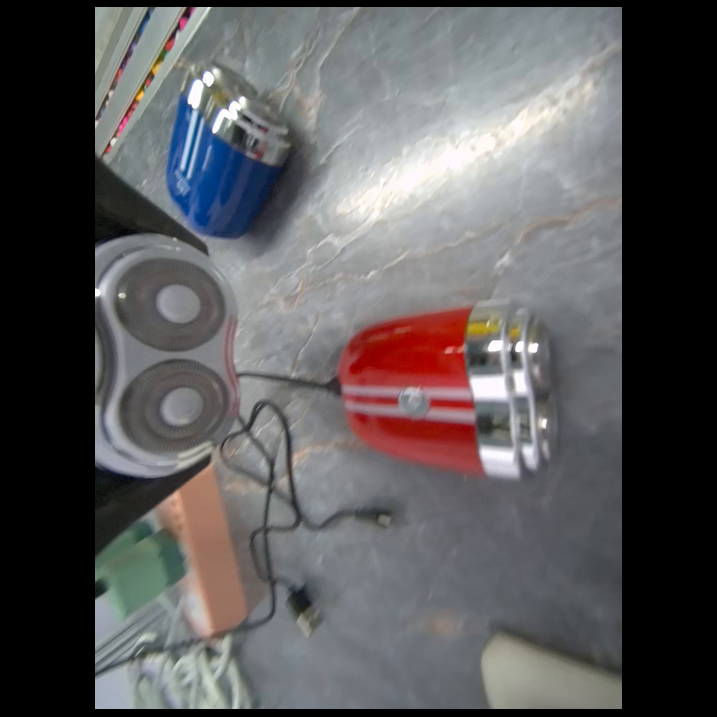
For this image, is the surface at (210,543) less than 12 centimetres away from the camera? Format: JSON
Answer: {"estimate": false}
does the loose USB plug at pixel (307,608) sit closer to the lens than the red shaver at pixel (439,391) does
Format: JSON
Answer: {"estimate": false}
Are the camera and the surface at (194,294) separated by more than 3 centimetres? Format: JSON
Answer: {"estimate": true}
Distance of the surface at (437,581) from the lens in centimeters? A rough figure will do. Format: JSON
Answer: {"estimate_cm": 15}
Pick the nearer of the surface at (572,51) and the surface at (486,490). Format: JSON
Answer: {"estimate": "surface at (572,51)"}
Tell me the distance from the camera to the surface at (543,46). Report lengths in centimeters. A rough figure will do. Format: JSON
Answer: {"estimate_cm": 8}
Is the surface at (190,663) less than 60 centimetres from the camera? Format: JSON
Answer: {"estimate": true}
